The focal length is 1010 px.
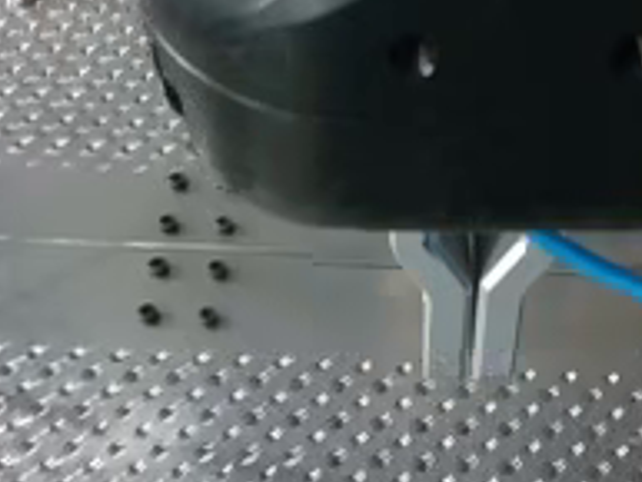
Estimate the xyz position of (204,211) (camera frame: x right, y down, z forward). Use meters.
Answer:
(-0.063, -0.016, 0.557)

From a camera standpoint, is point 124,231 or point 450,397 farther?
point 124,231

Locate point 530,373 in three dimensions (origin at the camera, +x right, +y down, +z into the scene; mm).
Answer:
(102, 65, 483)

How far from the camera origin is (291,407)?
476 millimetres

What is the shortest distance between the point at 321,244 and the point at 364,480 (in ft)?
0.458

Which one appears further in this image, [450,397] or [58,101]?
[58,101]

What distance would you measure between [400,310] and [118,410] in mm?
146

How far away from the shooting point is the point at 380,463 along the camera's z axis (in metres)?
0.459

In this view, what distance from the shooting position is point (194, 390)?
1.591ft

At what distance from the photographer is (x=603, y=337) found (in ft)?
1.620

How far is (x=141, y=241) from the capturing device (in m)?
0.545

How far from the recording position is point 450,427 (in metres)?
0.465

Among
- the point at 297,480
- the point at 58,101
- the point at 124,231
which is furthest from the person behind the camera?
the point at 58,101

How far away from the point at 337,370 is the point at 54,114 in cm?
24.4

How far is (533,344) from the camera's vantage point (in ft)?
1.619

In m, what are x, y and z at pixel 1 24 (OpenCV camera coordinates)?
(-0.200, -0.135, 0.662)

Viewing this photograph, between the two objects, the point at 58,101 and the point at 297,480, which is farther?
the point at 58,101

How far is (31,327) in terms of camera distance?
512mm

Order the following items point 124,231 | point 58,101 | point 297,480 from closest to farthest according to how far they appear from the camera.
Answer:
point 297,480
point 124,231
point 58,101

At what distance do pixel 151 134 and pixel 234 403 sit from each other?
190mm

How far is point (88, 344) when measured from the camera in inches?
19.85

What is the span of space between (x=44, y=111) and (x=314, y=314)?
8.58 inches

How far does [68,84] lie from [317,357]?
0.817 feet
